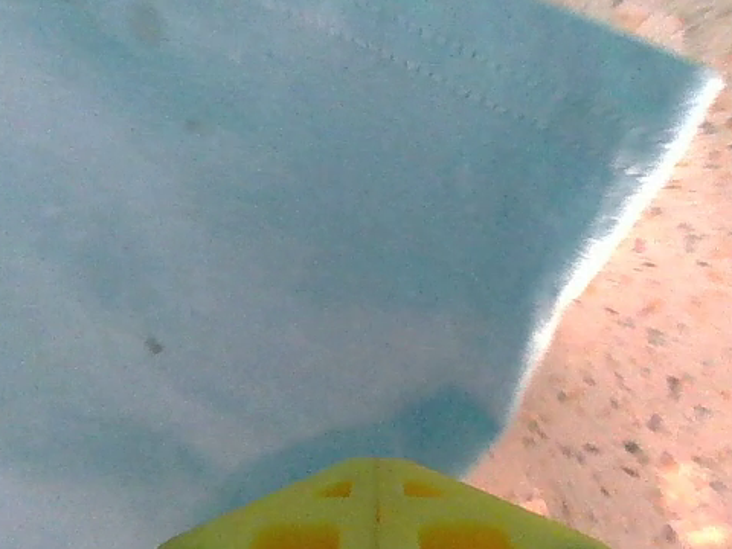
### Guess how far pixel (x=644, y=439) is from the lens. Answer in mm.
124mm

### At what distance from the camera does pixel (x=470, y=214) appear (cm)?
11.8cm

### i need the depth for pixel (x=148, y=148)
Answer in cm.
12.3cm

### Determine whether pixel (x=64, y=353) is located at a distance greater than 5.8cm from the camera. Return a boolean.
true

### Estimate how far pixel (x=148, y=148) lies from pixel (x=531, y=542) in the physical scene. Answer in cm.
10.2cm

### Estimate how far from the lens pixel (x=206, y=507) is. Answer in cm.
14.0cm

